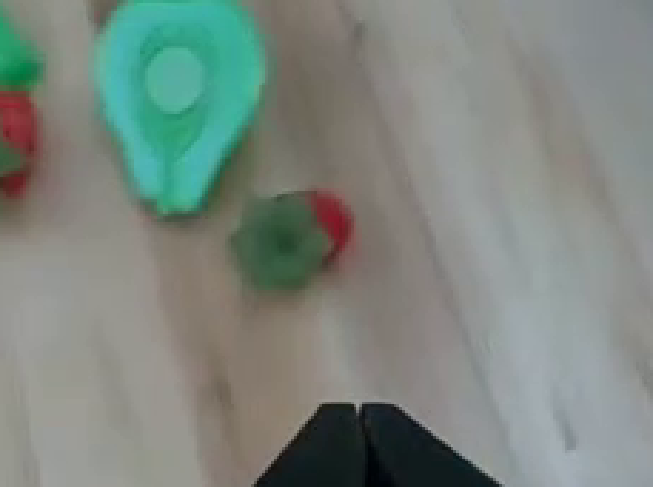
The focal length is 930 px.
[request] Does the small red strawberry @ (292, 234) have a width larger than 0.64 inches?
[reply] Yes
